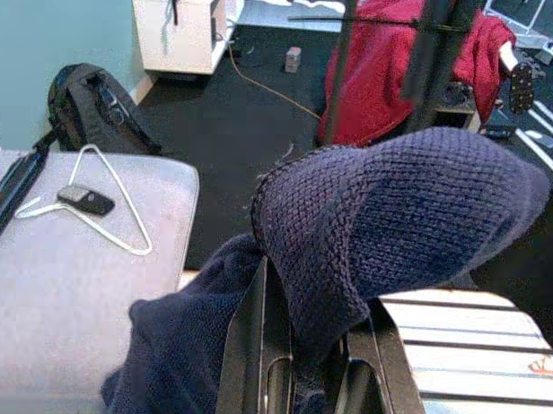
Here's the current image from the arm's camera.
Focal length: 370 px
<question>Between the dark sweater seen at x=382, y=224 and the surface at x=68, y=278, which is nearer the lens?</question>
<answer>the dark sweater seen at x=382, y=224</answer>
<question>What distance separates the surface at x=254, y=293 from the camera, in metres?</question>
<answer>0.077 metres</answer>
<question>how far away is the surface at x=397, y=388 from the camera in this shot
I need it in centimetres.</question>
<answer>6.2 centimetres</answer>
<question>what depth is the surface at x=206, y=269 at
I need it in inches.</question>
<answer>5.0 inches</answer>
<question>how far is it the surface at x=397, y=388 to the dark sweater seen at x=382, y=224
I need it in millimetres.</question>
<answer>28 millimetres</answer>
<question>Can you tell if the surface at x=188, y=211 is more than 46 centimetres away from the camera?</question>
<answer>yes</answer>
